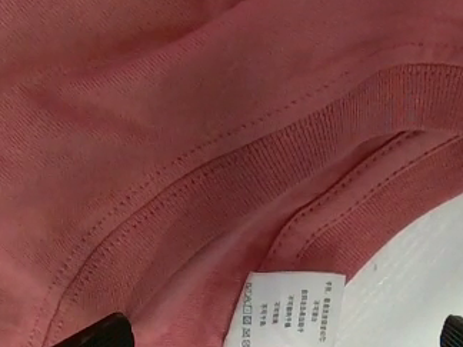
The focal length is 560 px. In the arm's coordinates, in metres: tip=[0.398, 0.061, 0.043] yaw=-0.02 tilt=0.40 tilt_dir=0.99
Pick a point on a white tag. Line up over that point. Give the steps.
White tag: pixel (286, 309)
Spot straight below the gripper: (272, 293)
Error right in the picture ≈ 0.004 m
Error up in the picture ≈ -0.006 m
Picture right, in the arm's axes = (cos(yaw), sin(yaw)) = (cos(-0.02), sin(-0.02)) = (1.000, -0.020)
Picture up, in the arm's axes = (-sin(yaw), cos(yaw)) = (0.020, 1.000)
Move = error right × picture right + error up × picture up = 0.004 × (1.000, -0.020) + (-0.006) × (0.020, 1.000) = (0.004, -0.006) m
Goal = tip + move = (0.398, 0.061) + (0.004, -0.006) = (0.402, 0.055) m
Length of the move = √(0.004² + (-0.006)²) = 0.007 m
Lined up before moving (within 0.02 m)? 0.007 < 0.02, so yes
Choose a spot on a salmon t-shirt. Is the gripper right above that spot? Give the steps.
Salmon t-shirt: pixel (102, 114)
Spot straight below the gripper: (272, 293)
Error right in the picture ≈ -0.039 m
Error up in the picture ≈ 0.052 m
Picture right, in the arm's axes = (cos(yaw), sin(yaw)) = (cos(-0.02), sin(-0.02)) = (1.000, -0.020)
Picture up, in the arm's axes = (-sin(yaw), cos(yaw)) = (0.020, 1.000)
Move = error right × picture right + error up × picture up = -0.039 × (1.000, -0.020) + 0.052 × (0.020, 1.000) = (-0.038, 0.053) m
Goal = tip + move = (0.398, 0.061) + (-0.038, 0.053) = (0.360, 0.114) m
Length of the move = √((-0.038)² + 0.053²) = 0.065 m
Lined up (within 0.02 m)? 0.065 ≥ 0.02, so no
